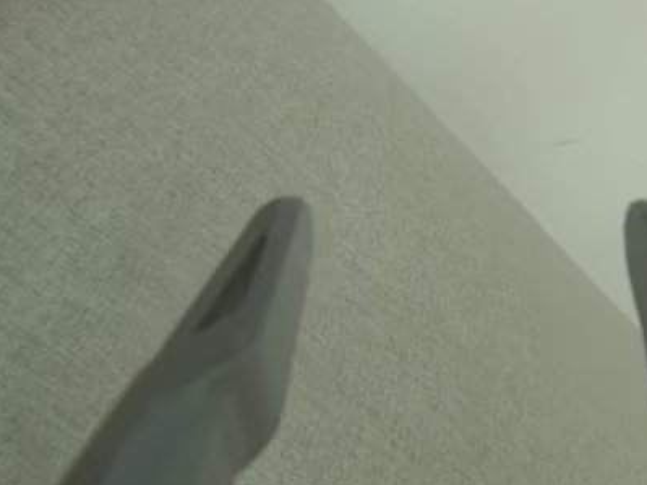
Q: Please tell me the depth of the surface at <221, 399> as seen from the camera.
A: 7.9 centimeters
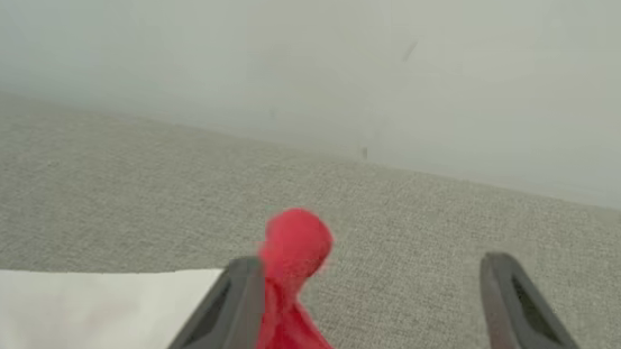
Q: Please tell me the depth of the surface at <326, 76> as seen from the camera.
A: 49.9 centimeters
